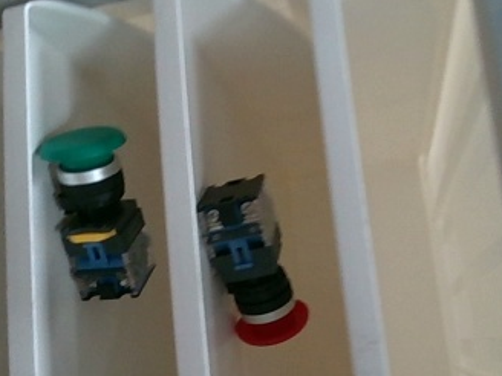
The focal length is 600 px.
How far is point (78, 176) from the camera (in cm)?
26.2
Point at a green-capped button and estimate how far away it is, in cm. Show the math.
Pixel: (77, 150)
Edge pixels: (44, 159), (124, 139)
Span in pixels = sqrt((124 - 44)^2 + (159 - 139)^2) = 82 px
Physical span: about 3.6 cm
Depth = focal length * physical span / span in pixels = 600 * 3.6 / 82 = 26.3 cm
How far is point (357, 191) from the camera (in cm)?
22.4
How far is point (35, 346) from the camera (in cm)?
23.4
